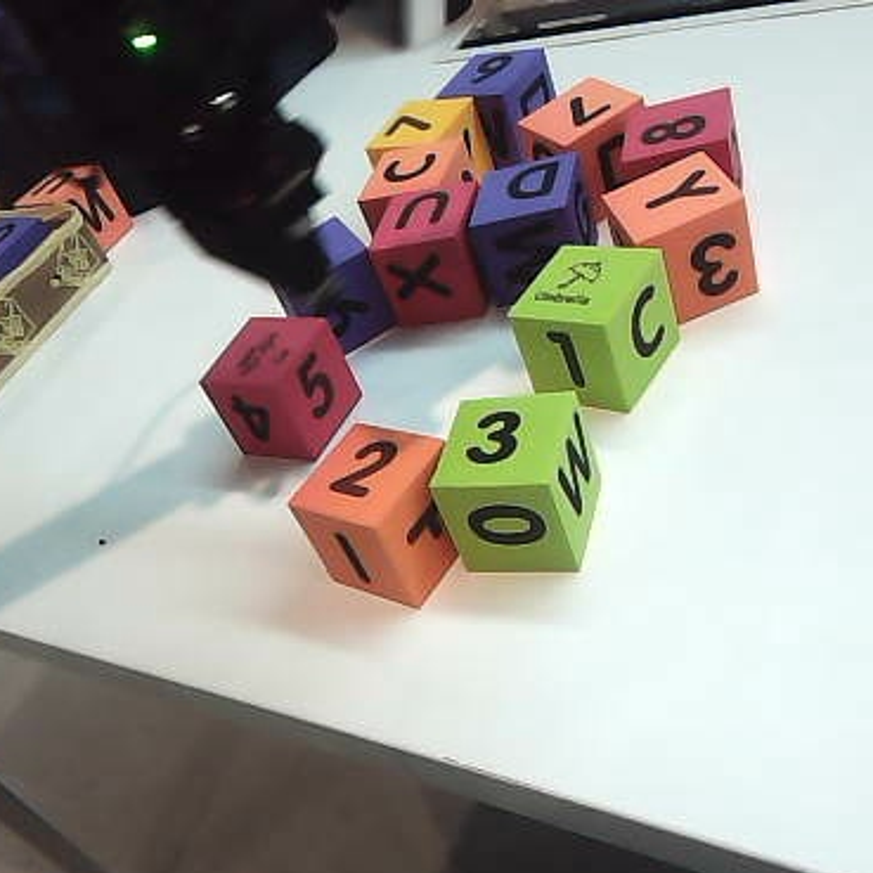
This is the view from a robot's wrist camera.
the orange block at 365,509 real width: 6.0cm
